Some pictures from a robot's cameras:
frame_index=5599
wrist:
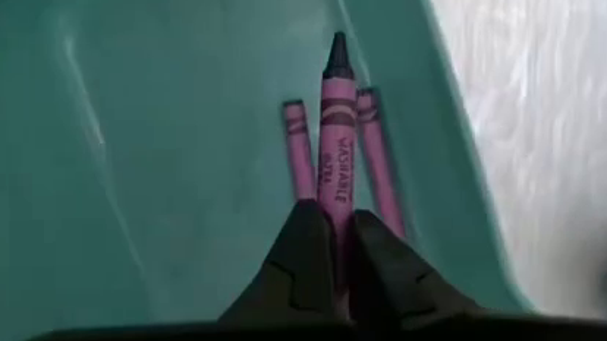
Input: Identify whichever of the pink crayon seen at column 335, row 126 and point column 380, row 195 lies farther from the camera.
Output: Point column 380, row 195
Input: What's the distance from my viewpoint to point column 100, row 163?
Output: 18.5 cm
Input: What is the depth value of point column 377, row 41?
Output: 19.1 cm
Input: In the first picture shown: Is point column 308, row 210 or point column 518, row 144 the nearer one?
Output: Point column 308, row 210
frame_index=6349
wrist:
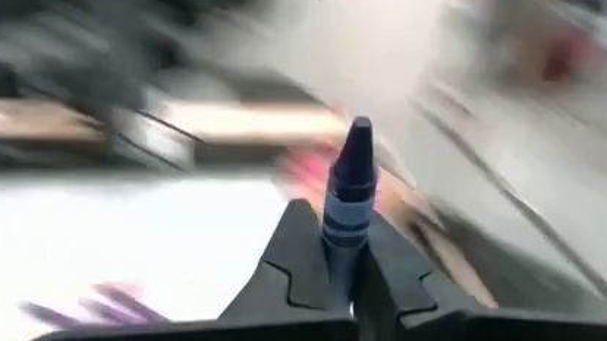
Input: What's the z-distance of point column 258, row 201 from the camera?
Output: 59.4 cm
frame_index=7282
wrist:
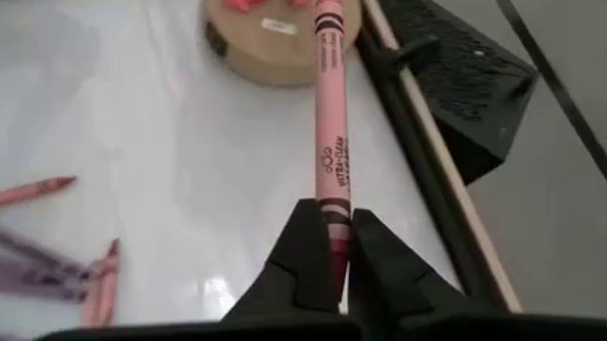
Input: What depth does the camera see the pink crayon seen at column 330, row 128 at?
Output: 11.4 cm
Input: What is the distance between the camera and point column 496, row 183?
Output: 152.7 cm
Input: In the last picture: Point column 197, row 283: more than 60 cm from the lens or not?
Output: No
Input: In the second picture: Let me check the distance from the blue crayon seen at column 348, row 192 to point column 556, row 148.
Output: 323.1 cm
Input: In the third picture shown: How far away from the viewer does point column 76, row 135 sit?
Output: 34.5 cm
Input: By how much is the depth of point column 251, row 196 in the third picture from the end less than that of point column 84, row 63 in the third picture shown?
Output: 17.3 cm
